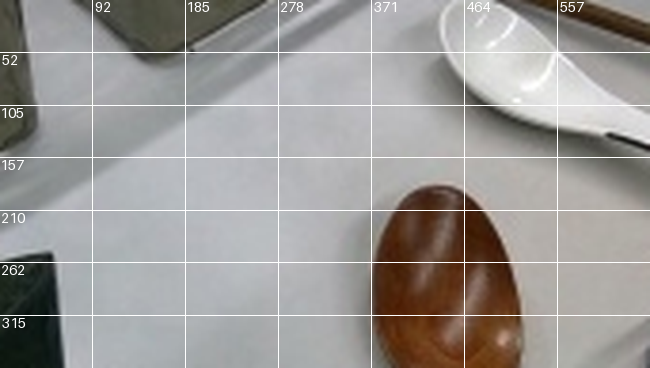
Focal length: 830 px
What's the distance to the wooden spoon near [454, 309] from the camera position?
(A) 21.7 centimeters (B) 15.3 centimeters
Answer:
A
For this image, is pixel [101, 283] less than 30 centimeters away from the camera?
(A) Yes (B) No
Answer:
A
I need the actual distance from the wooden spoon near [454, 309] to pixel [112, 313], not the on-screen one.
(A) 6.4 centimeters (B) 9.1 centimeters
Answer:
B
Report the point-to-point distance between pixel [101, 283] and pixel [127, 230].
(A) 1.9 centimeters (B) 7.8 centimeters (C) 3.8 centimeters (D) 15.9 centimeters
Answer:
A
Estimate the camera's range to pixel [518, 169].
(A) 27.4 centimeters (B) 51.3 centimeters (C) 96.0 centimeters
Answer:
A
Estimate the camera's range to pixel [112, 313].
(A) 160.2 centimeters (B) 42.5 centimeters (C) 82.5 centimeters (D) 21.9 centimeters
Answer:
D
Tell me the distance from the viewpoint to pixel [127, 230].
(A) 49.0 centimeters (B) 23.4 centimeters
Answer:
B
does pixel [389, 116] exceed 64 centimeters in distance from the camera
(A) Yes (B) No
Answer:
B
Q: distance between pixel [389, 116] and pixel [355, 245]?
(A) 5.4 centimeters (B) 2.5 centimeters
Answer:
A
